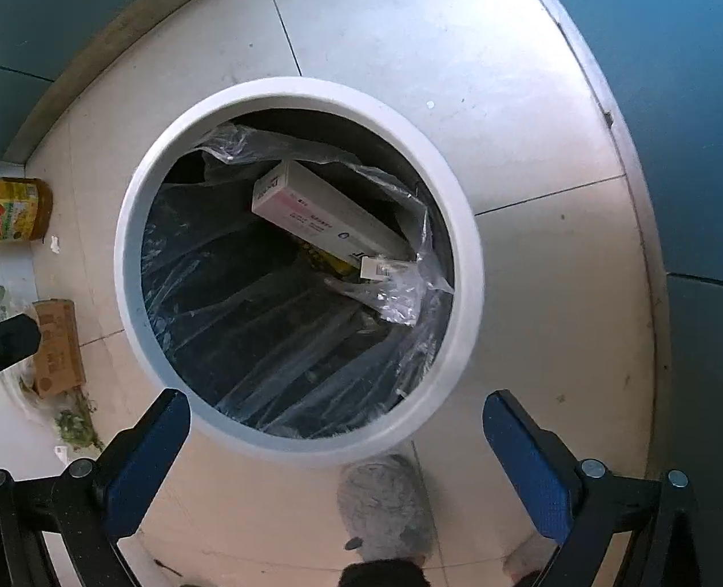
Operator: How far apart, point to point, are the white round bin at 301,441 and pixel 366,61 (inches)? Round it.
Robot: About 17 inches apart.
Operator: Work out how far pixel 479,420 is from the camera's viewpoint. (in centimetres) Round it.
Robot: The camera is 42 centimetres from pixel 479,420.
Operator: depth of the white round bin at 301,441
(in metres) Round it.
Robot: Roughly 0.20 metres.
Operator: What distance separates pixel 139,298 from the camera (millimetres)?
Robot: Looks like 210 millimetres.
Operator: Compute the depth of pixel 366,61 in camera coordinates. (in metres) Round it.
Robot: 0.39 metres, roughly.
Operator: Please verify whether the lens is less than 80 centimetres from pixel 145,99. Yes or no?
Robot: Yes.
